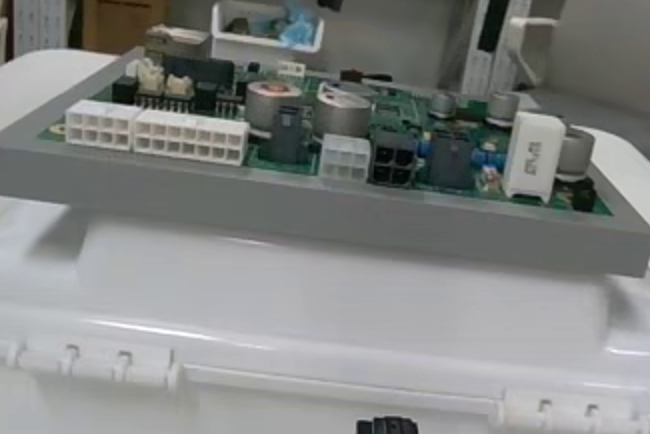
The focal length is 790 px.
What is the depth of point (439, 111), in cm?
31.9
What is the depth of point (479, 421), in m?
0.255
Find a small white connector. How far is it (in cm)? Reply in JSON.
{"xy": [339, 157], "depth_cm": 23.1}
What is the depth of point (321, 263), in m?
0.236
